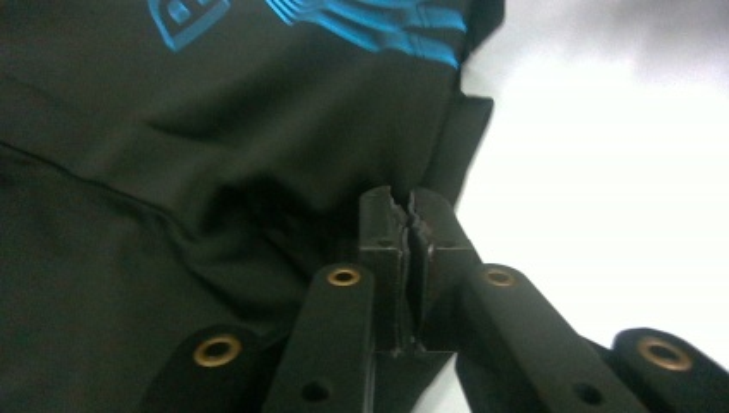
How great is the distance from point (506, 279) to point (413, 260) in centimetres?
2.1

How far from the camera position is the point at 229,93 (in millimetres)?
172

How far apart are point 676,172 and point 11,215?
29.0 cm

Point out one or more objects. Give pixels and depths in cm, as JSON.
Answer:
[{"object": "black cloth", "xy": [215, 129], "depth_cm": 17.1}]

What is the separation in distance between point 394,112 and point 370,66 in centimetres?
2.6

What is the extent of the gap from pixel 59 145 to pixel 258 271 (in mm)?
121

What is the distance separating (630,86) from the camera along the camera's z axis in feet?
0.60

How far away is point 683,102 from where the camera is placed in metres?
0.18

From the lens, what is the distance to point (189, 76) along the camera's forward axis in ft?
0.59

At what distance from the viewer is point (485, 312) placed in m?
0.07

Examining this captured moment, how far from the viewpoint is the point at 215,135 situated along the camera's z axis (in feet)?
0.56

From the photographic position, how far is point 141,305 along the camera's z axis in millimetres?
133

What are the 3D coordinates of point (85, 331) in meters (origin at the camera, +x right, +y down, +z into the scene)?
(-0.098, 0.043, 0.129)

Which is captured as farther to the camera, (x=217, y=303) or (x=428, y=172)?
(x=428, y=172)

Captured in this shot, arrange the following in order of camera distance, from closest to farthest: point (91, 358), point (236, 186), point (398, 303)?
point (398, 303), point (91, 358), point (236, 186)

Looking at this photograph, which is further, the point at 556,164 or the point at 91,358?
the point at 556,164

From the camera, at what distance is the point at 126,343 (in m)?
0.12

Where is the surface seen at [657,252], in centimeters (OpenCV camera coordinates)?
(11.6, 1.8, 14.7)
